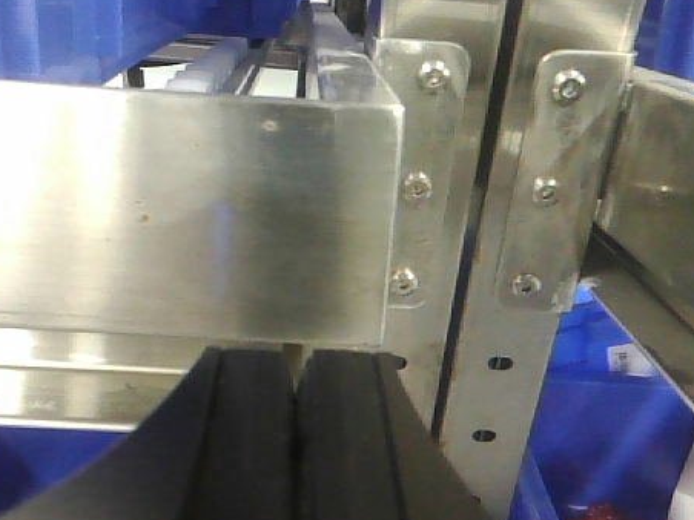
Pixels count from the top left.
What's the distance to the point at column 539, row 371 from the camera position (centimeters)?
around 40.4 centimeters

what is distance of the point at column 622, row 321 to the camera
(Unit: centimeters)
around 33.7 centimeters

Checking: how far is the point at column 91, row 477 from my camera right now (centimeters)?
around 7.9 centimeters

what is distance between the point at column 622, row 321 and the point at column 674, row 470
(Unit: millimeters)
around 752 millimeters

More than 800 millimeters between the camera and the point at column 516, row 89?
no

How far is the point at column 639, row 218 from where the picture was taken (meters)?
around 0.334 meters

